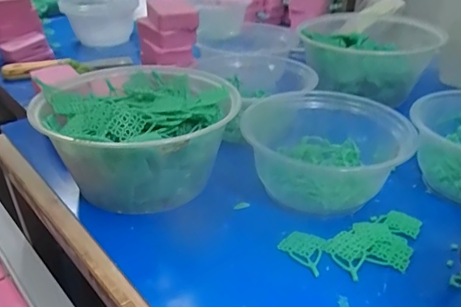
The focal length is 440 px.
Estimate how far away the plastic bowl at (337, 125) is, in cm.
36.9
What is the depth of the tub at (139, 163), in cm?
37.8
